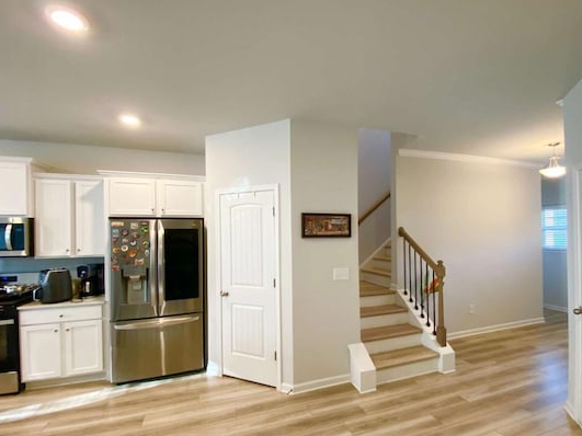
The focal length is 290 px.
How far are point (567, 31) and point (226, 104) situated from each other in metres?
2.46

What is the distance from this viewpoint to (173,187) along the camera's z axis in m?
3.62

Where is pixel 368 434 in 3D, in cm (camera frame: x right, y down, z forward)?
(62, 172, 218)

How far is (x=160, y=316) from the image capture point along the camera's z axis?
3342 millimetres

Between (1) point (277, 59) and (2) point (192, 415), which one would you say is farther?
(2) point (192, 415)

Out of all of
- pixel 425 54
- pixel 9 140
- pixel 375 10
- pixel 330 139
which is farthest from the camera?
pixel 9 140

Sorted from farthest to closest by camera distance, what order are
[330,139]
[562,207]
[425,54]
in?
[562,207] > [330,139] > [425,54]

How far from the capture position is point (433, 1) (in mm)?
1511

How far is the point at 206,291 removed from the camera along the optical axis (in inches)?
138

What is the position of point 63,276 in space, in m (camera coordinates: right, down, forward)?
(-2.50, 0.66, 3.40)

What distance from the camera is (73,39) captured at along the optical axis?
6.25 ft

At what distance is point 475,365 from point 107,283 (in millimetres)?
4336

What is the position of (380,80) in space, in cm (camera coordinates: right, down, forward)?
(71, -106, 230)

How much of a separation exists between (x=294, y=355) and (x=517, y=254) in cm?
420

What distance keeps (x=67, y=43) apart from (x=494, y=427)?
4.06 meters

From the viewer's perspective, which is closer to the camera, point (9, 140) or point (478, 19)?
point (478, 19)

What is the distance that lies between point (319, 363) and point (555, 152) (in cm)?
452

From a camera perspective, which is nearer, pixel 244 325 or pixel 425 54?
pixel 425 54

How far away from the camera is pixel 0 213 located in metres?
3.34

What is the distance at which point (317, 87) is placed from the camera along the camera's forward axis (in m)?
2.42

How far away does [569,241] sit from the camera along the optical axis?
232 centimetres

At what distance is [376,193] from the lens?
216 inches

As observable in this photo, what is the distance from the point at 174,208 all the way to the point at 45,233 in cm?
142
